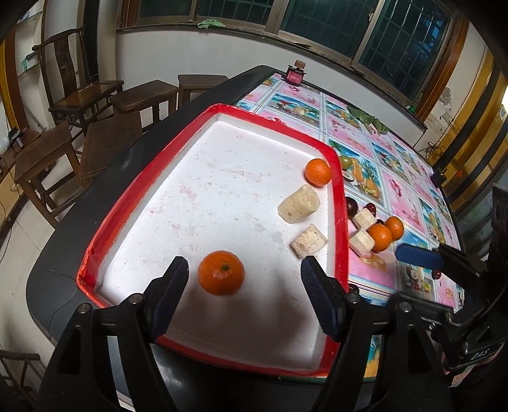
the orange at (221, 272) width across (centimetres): 3.4
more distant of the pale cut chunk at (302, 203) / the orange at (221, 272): pale cut chunk
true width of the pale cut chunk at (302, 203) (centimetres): 2.7
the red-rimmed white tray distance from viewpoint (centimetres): 20.4
